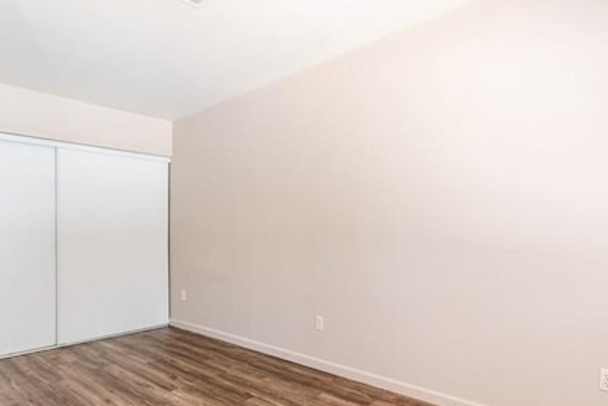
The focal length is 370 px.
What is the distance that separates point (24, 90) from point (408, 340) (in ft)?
13.1

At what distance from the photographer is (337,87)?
119 inches

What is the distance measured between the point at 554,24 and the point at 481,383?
82.5 inches

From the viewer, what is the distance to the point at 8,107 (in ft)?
11.2

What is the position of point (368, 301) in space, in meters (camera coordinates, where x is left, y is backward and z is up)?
(-0.48, -2.73, -0.75)

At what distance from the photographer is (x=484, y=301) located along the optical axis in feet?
7.28

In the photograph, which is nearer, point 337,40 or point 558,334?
point 558,334

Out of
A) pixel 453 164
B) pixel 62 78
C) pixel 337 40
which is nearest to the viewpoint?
pixel 453 164

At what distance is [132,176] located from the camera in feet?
14.0

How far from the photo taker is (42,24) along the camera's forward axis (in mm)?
2520

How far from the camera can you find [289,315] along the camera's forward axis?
3203 mm

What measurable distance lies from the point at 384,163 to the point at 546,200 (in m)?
1.04

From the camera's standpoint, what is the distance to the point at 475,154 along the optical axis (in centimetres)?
231

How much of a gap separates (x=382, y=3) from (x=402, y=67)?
44cm

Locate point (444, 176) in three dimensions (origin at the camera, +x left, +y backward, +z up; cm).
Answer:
(-92, -242, 16)

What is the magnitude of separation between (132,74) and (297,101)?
57.3 inches

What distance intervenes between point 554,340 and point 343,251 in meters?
1.45

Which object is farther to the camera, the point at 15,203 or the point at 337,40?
the point at 15,203

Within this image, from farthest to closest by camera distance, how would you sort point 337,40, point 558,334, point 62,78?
1. point 62,78
2. point 337,40
3. point 558,334

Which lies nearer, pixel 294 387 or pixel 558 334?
pixel 558 334

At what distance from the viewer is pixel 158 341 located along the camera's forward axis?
377cm

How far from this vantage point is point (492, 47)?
2290 millimetres

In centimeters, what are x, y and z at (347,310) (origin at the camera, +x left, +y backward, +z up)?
(-34, -284, -85)
